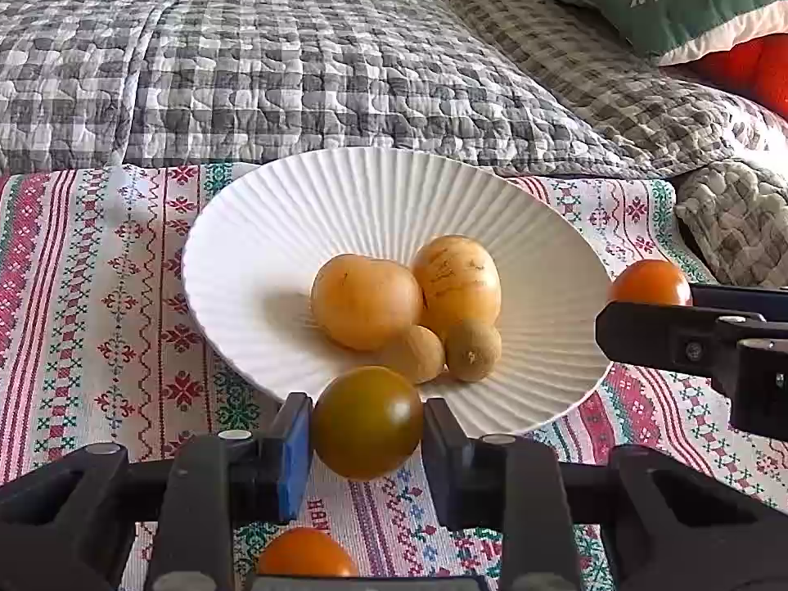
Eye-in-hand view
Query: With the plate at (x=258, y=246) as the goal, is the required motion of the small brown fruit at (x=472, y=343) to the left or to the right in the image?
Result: Left
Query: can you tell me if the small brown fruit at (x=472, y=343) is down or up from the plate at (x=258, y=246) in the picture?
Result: Down
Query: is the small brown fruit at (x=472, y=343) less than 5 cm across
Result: Yes
